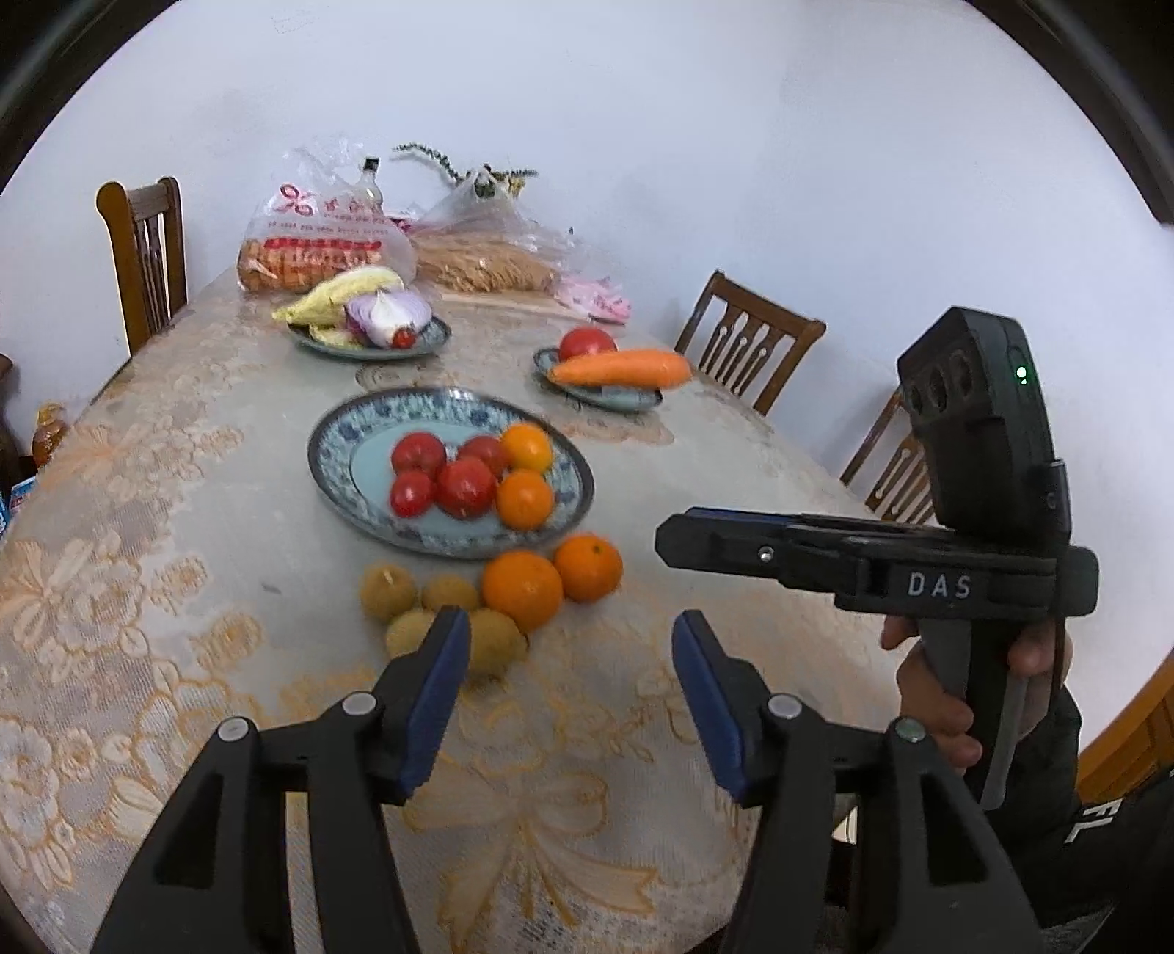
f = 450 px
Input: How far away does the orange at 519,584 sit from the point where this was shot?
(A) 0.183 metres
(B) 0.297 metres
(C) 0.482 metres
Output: (A) 0.183 metres
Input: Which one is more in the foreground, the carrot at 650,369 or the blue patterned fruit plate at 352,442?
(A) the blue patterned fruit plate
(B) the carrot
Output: (A) the blue patterned fruit plate
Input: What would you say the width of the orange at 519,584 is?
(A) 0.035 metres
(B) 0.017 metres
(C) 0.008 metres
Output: (A) 0.035 metres
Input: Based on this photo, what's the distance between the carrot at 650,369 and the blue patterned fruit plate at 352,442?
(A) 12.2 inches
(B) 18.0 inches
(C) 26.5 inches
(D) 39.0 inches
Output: (A) 12.2 inches
